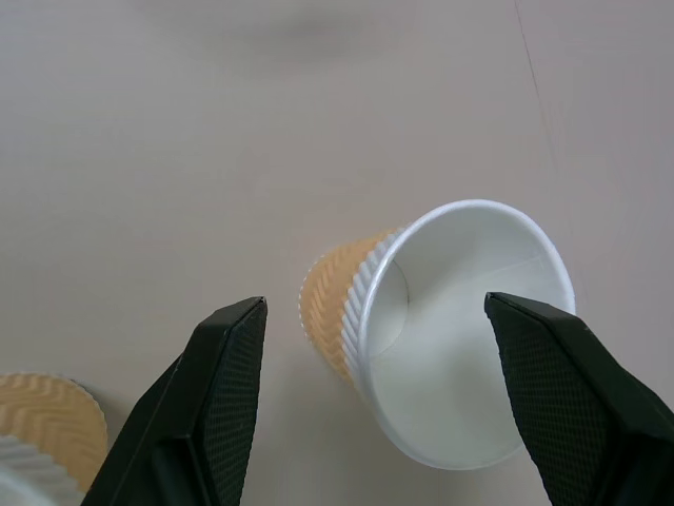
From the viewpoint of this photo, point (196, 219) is 16 cm away.
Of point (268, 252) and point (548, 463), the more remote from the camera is point (268, 252).
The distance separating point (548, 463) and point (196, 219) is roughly 14 cm.
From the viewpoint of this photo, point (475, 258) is 14 cm away.
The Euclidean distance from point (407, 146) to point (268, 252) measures 9 cm.
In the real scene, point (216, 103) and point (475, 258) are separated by 11 cm, point to point.
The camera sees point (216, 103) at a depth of 16 cm.
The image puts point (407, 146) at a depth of 20 cm.
